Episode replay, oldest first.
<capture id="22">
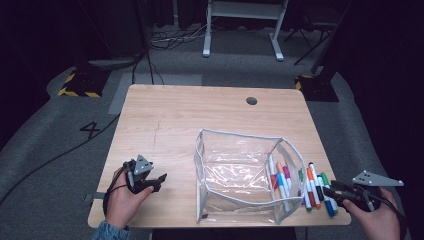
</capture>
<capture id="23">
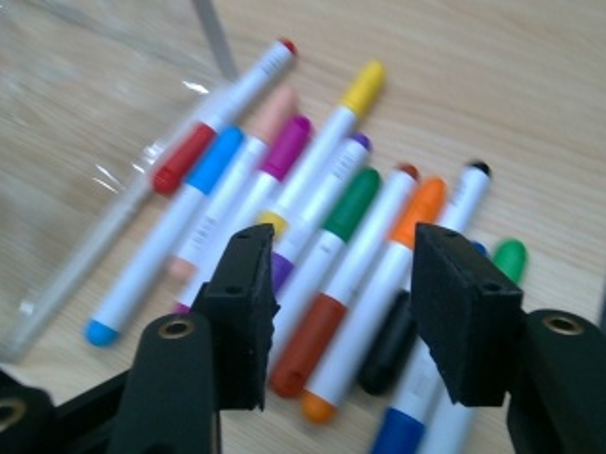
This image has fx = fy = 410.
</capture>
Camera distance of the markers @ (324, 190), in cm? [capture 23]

about 21.7 centimeters

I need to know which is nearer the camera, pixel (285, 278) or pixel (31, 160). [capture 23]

pixel (285, 278)

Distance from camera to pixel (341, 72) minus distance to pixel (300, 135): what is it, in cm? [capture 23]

about 4.2 centimeters

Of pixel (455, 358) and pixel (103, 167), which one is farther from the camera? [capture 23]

pixel (103, 167)

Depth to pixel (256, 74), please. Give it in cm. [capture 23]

about 25.9 centimeters

